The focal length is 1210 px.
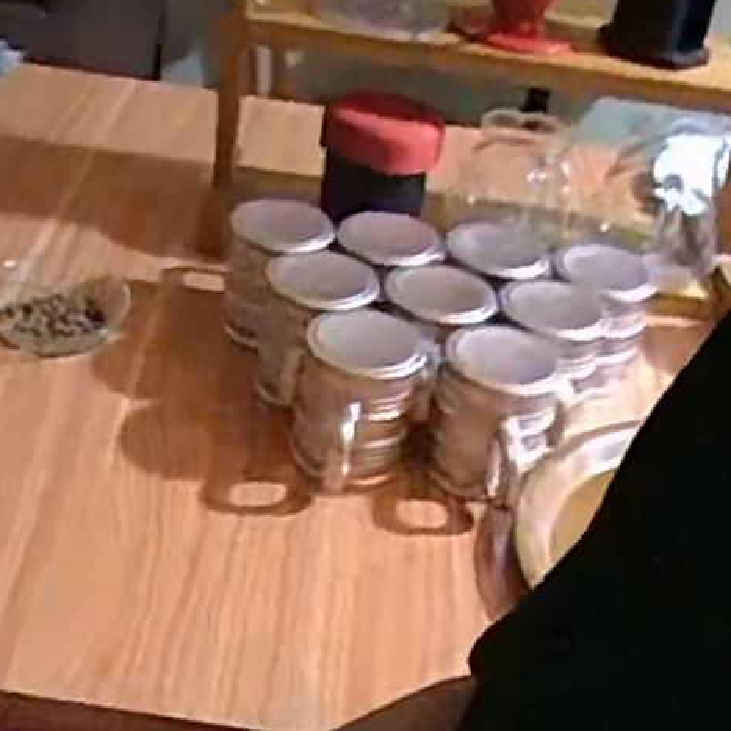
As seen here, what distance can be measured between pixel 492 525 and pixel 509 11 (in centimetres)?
37.7

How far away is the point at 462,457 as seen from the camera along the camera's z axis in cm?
74.9

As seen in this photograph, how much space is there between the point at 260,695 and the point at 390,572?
11.4 cm

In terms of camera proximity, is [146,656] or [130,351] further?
[130,351]

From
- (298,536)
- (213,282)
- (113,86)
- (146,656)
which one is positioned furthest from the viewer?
(113,86)

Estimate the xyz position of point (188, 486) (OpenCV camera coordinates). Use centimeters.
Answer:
(-10.7, 7.3, 72.4)

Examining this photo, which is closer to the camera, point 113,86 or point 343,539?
point 343,539

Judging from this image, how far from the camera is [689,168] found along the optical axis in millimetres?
1043

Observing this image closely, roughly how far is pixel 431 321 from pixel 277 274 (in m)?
0.104

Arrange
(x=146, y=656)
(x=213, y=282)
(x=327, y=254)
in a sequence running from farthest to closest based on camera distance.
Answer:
(x=213, y=282) → (x=327, y=254) → (x=146, y=656)

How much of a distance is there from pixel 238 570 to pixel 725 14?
550 millimetres

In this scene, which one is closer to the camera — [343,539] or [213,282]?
[343,539]

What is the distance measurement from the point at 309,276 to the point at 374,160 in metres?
0.127

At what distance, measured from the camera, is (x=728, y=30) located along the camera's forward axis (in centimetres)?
91.6

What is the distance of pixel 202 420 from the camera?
2.528ft

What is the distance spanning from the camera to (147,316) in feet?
2.782

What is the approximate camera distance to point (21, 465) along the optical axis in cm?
70.6

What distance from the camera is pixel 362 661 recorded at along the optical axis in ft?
2.114

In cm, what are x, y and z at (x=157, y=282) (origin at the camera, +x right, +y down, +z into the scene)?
(-16.0, -6.4, 91.8)

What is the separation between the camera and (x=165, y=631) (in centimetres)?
62.2

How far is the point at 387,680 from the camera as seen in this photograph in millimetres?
643

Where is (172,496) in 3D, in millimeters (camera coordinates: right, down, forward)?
(-114, 78, 712)

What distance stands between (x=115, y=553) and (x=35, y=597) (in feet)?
0.176
